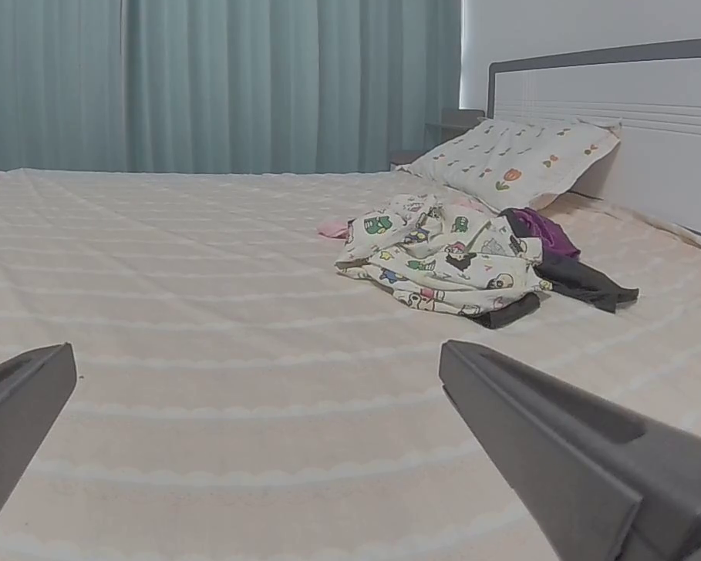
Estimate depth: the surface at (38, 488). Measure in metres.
Around 0.244 m.

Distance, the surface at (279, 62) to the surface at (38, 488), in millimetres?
Around 1780 mm.

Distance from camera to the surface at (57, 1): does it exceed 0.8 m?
Yes.

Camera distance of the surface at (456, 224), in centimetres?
Around 72.2 cm.

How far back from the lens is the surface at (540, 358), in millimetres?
Around 489 mm.

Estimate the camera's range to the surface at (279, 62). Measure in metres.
Around 1.600 m.

